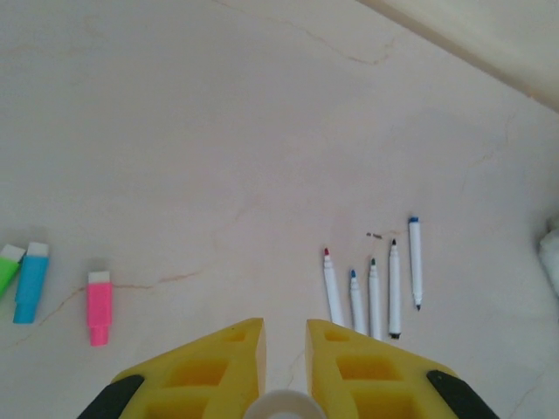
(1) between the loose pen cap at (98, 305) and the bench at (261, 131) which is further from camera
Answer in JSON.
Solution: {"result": "bench"}
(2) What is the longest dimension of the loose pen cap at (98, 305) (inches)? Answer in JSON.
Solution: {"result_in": 1.6}
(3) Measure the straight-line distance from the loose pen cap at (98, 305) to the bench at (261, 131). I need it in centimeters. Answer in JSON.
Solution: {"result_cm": 16.5}
